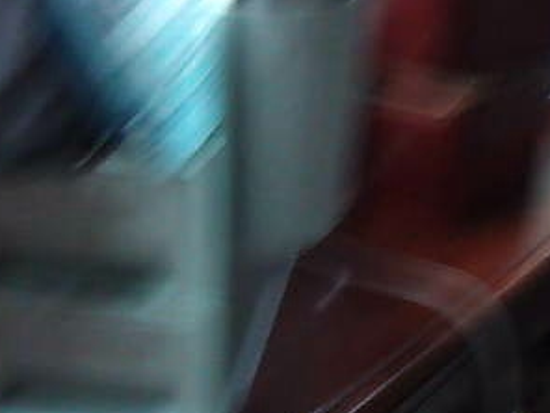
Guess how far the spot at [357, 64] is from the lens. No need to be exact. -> Measured from the camera, the spot at [357, 64] is 34 centimetres away.
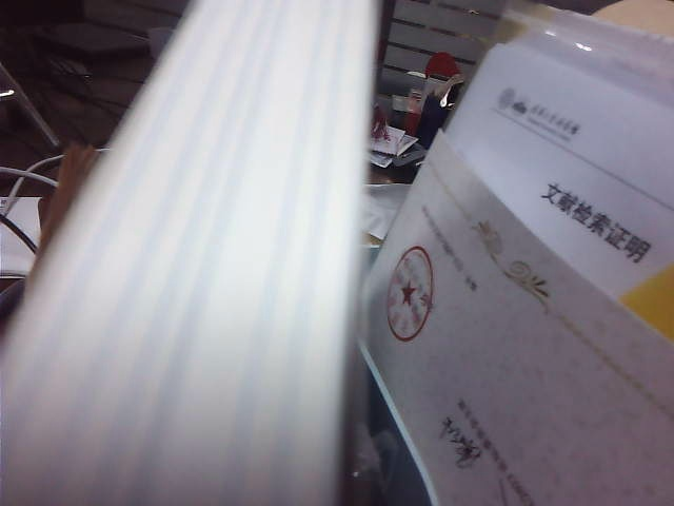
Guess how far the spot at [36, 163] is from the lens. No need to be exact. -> Measured from the camera, the spot at [36, 163] is 75 centimetres away.
